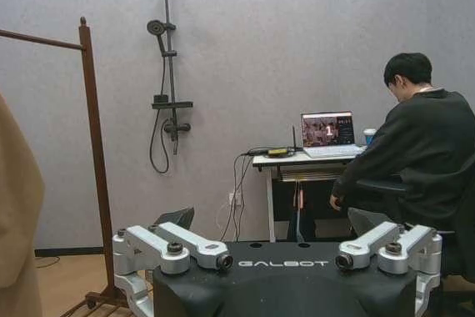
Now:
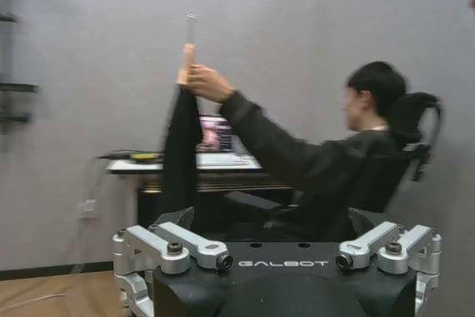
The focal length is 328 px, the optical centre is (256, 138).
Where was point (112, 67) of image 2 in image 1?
[244, 79]
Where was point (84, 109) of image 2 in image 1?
[226, 117]
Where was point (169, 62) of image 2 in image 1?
[290, 68]
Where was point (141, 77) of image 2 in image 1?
[268, 85]
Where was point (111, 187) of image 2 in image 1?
[253, 178]
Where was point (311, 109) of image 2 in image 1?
hidden
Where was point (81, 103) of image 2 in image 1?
[224, 111]
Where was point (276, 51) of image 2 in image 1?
[389, 43]
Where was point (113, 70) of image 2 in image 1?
[246, 82]
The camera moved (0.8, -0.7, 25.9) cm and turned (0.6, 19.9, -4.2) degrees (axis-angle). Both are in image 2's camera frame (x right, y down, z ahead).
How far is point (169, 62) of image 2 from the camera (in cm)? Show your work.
Match in image 1: (290, 68)
Lens distortion: small
Without the rotation = (290, 68) rotated by (-0.6, -19.9, 4.2) degrees = (180, 69)
Parallax in x = 180 - 169 = 11 px
Pixels from centre = 180 - 256 = -76 px
Depth = (focal length * move right - pixels from centre * move ahead) / parallax = (328 * 0.8 - (-76) * 25.9) / 11 = (262.4 - (-1968.4)) / 11 = 2230.8 / 11 = 202.8 cm
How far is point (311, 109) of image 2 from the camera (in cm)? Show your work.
Match in image 1: hidden, so can't triangulate
Estimated depth ~ 229.5 cm
